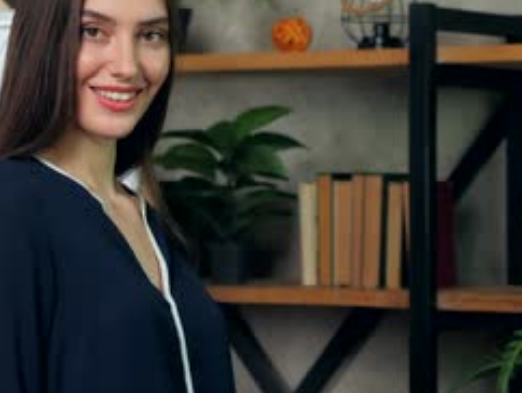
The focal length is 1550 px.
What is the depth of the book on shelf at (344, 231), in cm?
324.8
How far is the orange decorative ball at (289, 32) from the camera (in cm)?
337.9
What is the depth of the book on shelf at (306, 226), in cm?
330.7
